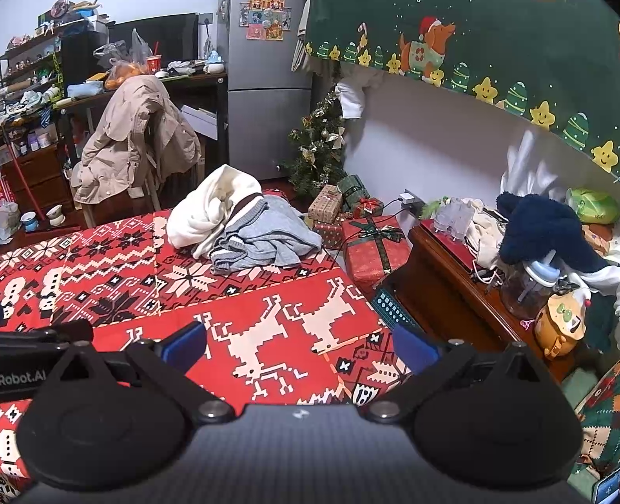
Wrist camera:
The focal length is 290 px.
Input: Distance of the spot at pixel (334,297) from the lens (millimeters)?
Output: 468 mm from the camera.
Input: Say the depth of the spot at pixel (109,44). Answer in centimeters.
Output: Estimated at 99 cm.
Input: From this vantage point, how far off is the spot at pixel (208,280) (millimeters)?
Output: Around 474 mm.
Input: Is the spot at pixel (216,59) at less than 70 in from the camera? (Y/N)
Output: Y
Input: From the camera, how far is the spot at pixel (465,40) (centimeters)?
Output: The spot at pixel (465,40) sits about 55 cm away.
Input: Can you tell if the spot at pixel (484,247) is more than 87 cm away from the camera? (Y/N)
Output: N
